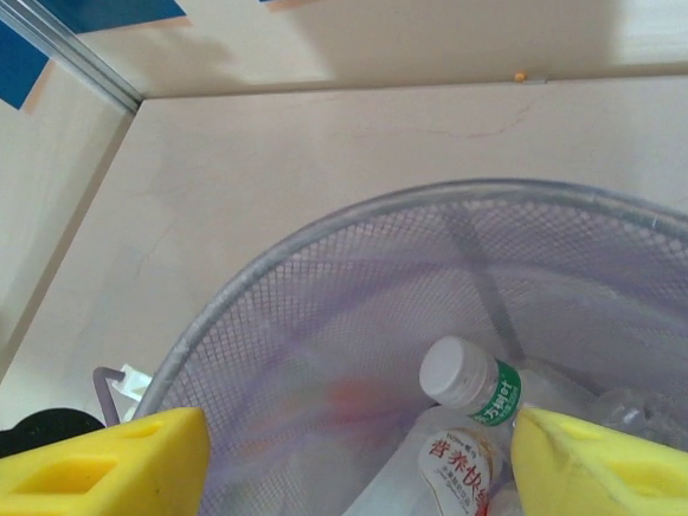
i need the depth for the white-label bottle at (445,483)
Use centimeters. Return JSON. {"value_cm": 26.7}
Work out how far the green-label bottle at (480,386) is from the camera's viewpoint. Use centimeters. Return JSON. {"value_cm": 26.9}
Work out how far the surface at (123,362) is from the camera's viewpoint. Use centimeters. Return JSON. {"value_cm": 59.3}
Depth reading at the surface at (316,55) in centimeters? Return JSON. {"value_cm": 59.8}
is the surface at (503,500) further away than 10 centimetres from cam
Return JSON. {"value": true}
Camera distance of the surface at (313,141) in centimeters? Return JSON. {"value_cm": 60.3}
Estimate how far from the lens the surface at (405,376) is. Use centimeters. Return JSON. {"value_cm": 30.5}
Between the surface at (154,444) and the surface at (605,240), which is at greater depth? Return JSON. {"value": "surface at (605,240)"}
